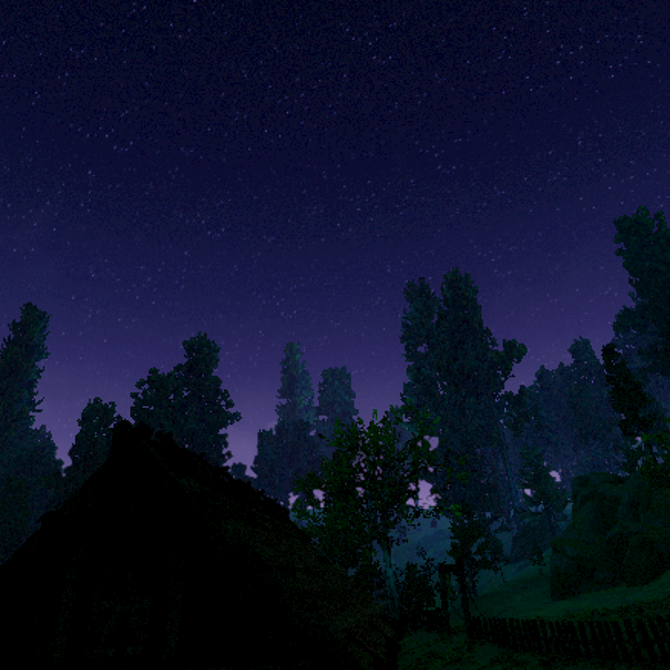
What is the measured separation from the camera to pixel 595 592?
1648 inches

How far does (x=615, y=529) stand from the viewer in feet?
145

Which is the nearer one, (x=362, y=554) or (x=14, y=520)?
(x=362, y=554)

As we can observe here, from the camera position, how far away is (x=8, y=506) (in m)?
80.0

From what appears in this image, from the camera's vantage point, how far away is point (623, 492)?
175 ft

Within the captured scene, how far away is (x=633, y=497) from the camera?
52.1m

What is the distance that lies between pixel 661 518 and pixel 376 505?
31.3m

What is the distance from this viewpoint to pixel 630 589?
3848 centimetres

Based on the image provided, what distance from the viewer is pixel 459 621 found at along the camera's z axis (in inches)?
1869

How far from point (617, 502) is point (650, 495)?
14.4ft

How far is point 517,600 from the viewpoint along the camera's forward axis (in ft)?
169

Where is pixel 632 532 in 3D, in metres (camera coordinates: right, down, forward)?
(26.75, 17.68, 42.81)

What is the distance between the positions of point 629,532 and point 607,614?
1884 centimetres

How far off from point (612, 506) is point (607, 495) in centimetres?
125

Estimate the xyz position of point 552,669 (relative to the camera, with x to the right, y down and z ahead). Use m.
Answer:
(8.29, 12.61, 18.25)

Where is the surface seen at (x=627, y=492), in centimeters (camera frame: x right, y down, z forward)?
(3247, 1741, 5276)

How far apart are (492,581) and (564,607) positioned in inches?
1821

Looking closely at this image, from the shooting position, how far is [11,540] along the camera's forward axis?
77786mm

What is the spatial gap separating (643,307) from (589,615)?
209 ft
